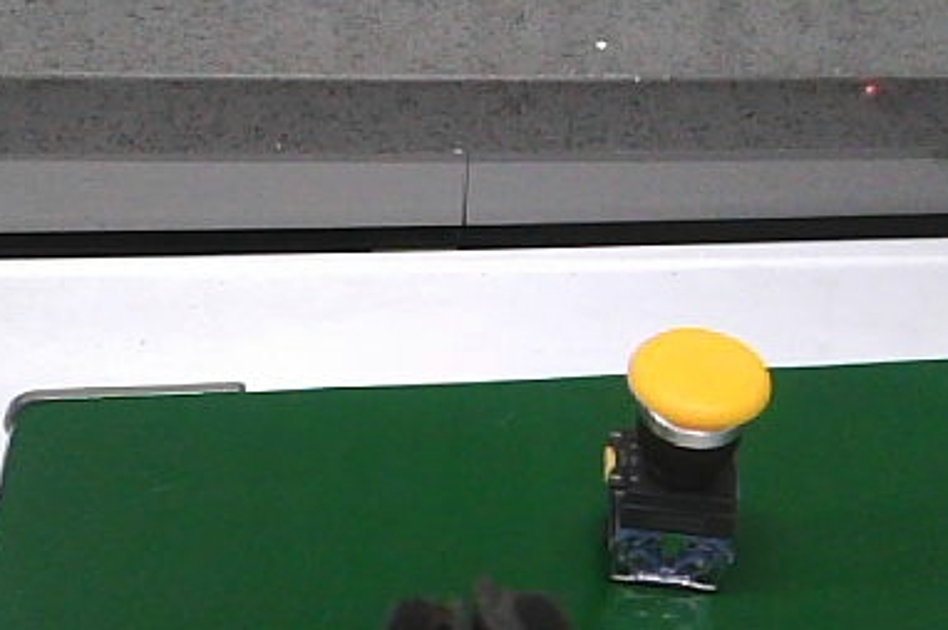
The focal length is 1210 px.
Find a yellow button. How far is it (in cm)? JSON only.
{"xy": [696, 378], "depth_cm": 34.1}
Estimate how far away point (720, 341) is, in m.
0.352
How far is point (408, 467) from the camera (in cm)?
40.1
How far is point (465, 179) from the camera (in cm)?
59.4
